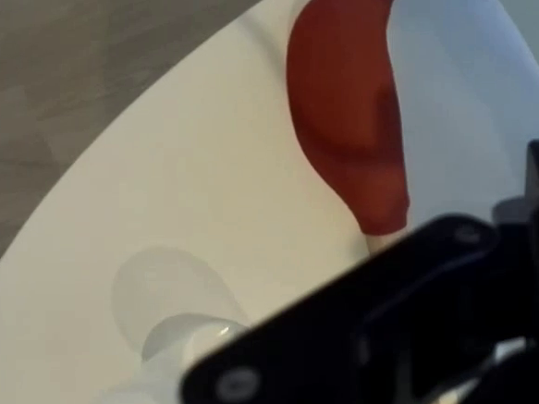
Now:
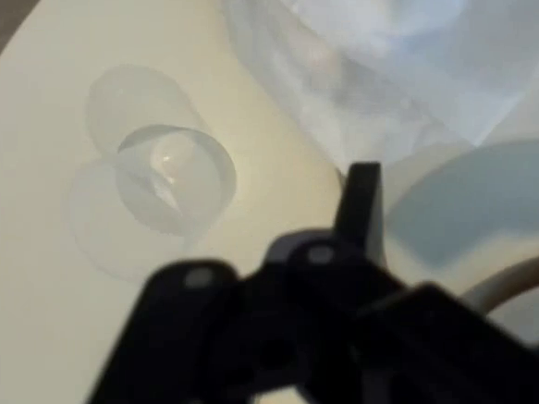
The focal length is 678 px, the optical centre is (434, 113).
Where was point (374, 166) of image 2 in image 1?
on the gripper
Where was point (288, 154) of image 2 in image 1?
hidden
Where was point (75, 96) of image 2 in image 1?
[100, 279]
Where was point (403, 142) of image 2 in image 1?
hidden
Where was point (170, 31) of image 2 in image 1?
[207, 214]
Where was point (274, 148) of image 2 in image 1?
hidden
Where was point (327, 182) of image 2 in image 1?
hidden
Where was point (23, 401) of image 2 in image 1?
out of view
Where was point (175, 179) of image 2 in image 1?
hidden
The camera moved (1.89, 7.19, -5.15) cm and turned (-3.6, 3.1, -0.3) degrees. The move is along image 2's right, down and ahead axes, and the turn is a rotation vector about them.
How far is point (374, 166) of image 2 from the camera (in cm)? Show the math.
In image 1: it moves with the camera, so can't triangulate
Estimated depth: about 15.0 cm
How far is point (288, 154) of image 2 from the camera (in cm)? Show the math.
In image 1: hidden, so can't triangulate
Estimated depth: about 38.4 cm
